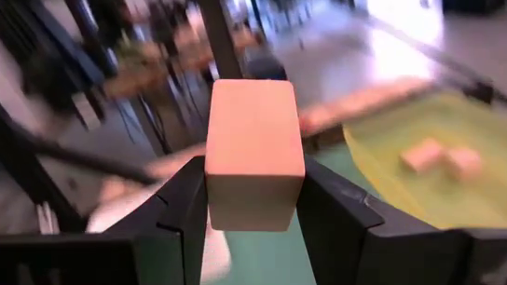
Input: If the tan wooden block at [253, 147] were moved halfway toward the pale salmon block at [421, 156], would it then be left of the pale salmon block at [421, 156] in the camera's view?
Output: yes
Input: To crop away whatever lies beyond the tan wooden block at [253, 147], on the side opposite the pale salmon block at [421, 156], which edge of the image would you trim, right or left?
Output: left
Input: Poking the yellow-green tray at [484, 202] so it moves away from the image's vertical centre line: right or left side?
Output: left
Input: Measuring x from the photo's centre, increasing to the left, is the yellow-green tray at [484, 202]'s horizontal error negative or positive?
Output: negative
Input: If the camera's far clipping plane were pulled steadily inward, which of the tan wooden block at [253, 147] or the pale salmon block at [421, 156] would get clipped first?
Output: the pale salmon block
Input: With fake shallow focus locked on the nearest part of the scene, which of the tan wooden block at [253, 147] or the pale salmon block at [421, 156] would look crisper?
Output: the tan wooden block
